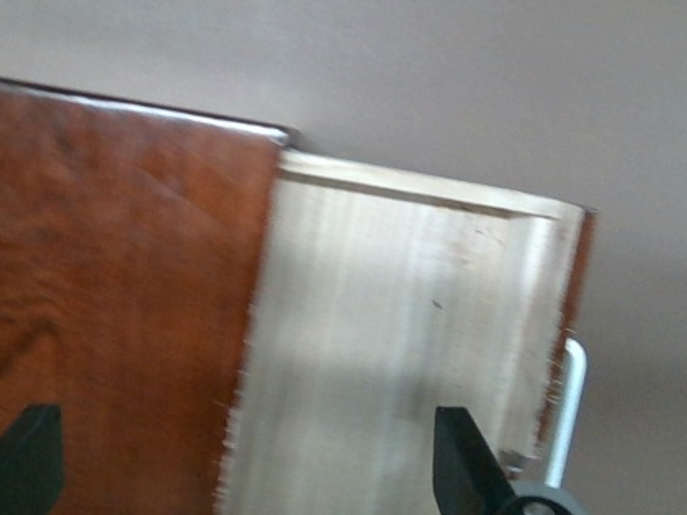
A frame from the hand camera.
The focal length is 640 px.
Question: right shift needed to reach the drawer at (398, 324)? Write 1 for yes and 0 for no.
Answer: 1

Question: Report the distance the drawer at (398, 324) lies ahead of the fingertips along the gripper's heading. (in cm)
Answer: About 23.5 centimetres, forward only.

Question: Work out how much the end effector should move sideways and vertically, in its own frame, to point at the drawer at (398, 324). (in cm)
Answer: It's 7.9 centimetres to the right and 4.9 centimetres down in the gripper's frame.

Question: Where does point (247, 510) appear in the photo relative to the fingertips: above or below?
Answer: In the photo, point (247, 510) is below the fingertips.

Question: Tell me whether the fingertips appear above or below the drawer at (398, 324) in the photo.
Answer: The fingertips appear below the drawer at (398, 324) in the photo.

